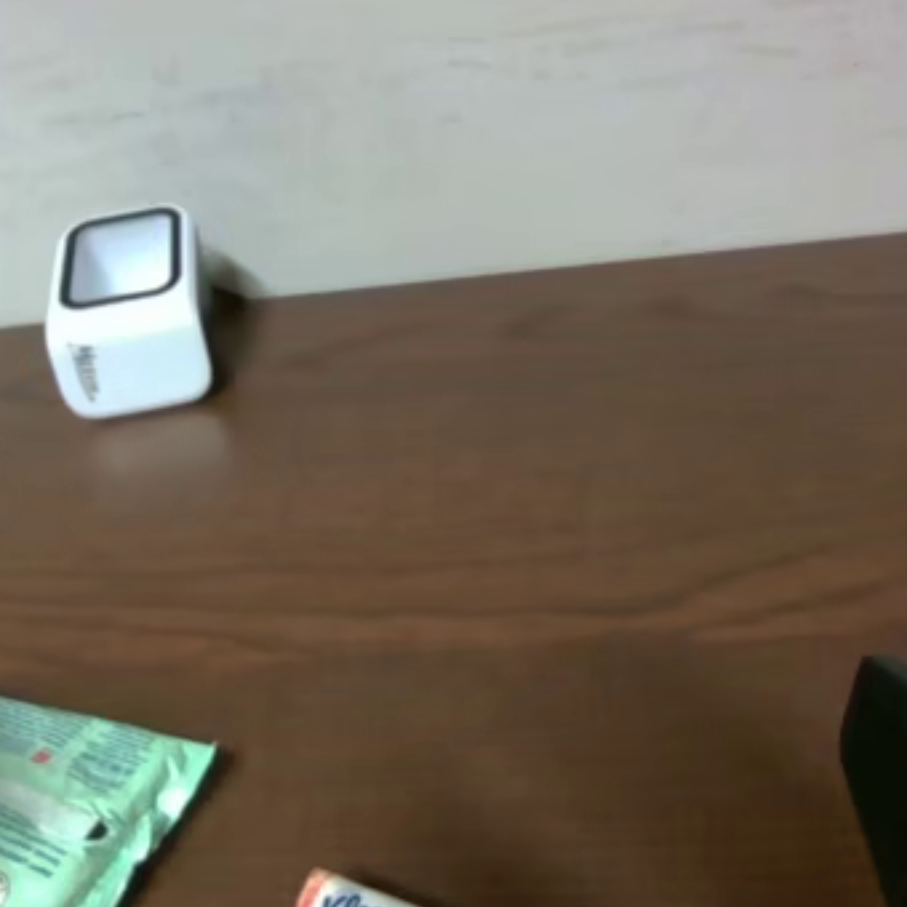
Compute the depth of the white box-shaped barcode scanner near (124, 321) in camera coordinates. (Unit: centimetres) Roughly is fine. 47 cm
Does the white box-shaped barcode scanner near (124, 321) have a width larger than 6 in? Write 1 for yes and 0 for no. 0
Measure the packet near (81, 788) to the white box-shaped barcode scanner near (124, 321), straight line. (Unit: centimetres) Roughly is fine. 28 cm
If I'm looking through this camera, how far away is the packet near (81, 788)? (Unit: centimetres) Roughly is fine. 26 cm
